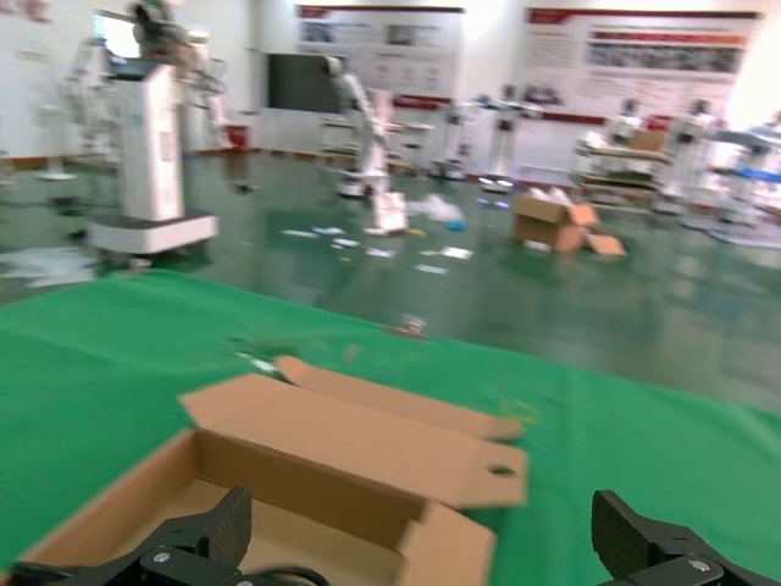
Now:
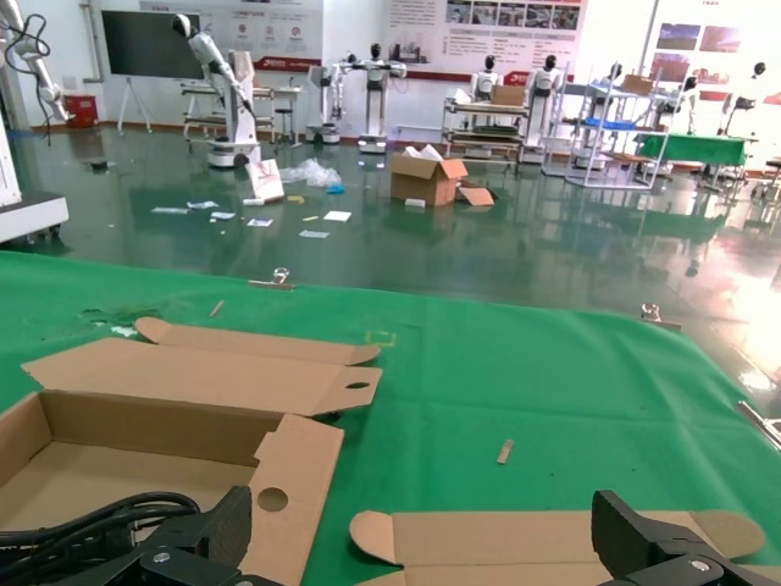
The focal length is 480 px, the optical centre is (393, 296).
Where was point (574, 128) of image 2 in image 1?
[720, 178]
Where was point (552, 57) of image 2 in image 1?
[701, 102]
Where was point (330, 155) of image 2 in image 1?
[452, 191]
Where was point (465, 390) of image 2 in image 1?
[620, 492]
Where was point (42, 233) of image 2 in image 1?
[191, 245]
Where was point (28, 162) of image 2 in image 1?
[187, 182]
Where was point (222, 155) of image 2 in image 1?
[351, 185]
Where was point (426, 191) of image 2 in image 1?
[550, 234]
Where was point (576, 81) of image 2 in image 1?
[727, 127]
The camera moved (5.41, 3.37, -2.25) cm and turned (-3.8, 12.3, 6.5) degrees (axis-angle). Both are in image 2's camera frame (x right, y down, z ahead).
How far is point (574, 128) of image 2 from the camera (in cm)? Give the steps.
Match in image 1: (720, 178)
Lens distortion: small
Corrected for the turn = (720, 178) rotated by (3.8, -12.3, -6.5) degrees = (576, 131)
Shift in y = 131 - 128 = 3 px, too small to triangulate
Depth by eye ≈ 520.4 cm
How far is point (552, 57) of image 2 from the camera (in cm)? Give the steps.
Match in image 1: (701, 102)
Lens distortion: small
Corrected for the turn = (701, 102) rotated by (3.8, -12.3, -6.5) degrees = (555, 60)
Shift in x = 555 - 552 = 3 px, too small to triangulate
Depth by eye ≈ 522.1 cm
